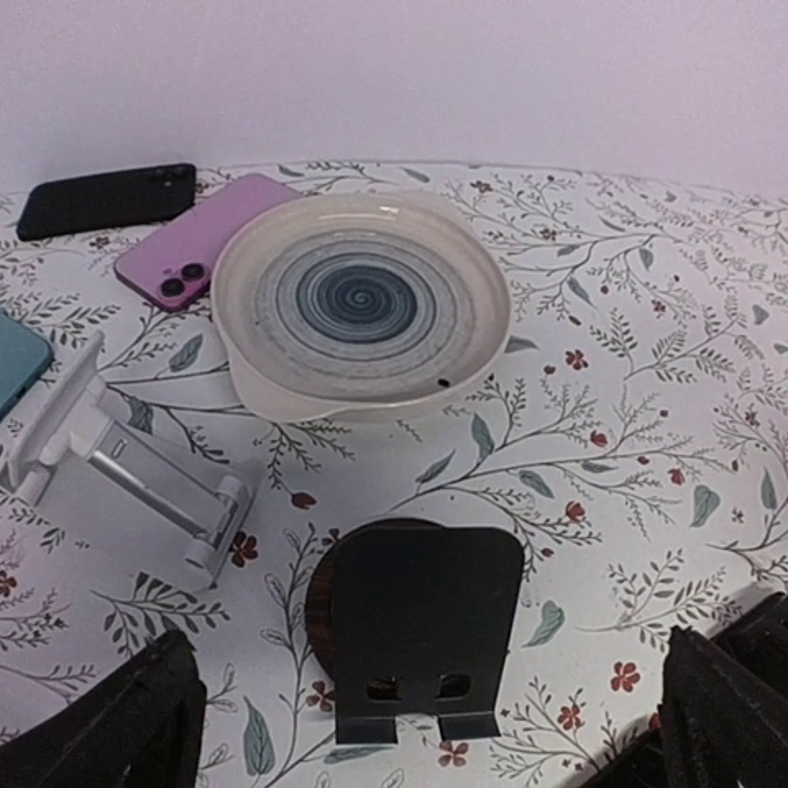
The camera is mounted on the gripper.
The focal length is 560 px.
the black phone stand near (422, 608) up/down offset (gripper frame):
0.07 m down
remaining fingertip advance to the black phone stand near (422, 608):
0.07 m
